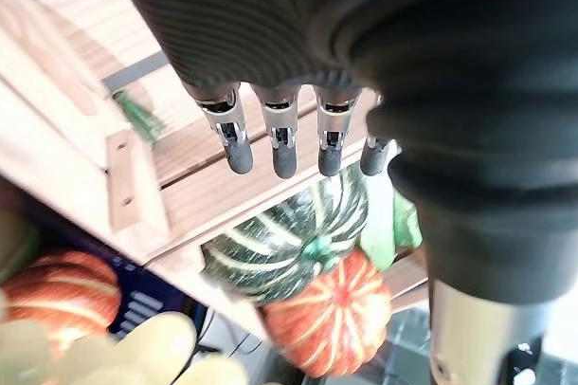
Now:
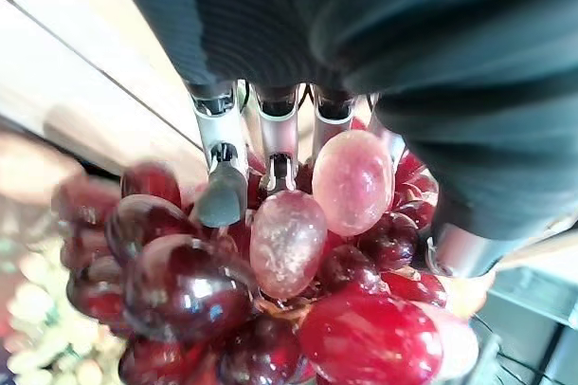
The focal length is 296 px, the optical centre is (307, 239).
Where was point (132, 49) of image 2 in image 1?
[41, 56]
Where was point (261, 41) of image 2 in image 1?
on the gripper
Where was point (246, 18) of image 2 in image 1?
on the gripper
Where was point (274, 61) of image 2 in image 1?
on the gripper
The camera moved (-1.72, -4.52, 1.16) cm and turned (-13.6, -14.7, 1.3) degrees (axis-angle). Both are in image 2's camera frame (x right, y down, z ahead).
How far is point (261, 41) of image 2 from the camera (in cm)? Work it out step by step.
Match in image 1: it moves with the camera, so can't triangulate
Estimated depth ≈ 6.2 cm
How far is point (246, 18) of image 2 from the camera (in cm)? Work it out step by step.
Match in image 1: it moves with the camera, so can't triangulate
Estimated depth ≈ 5.7 cm
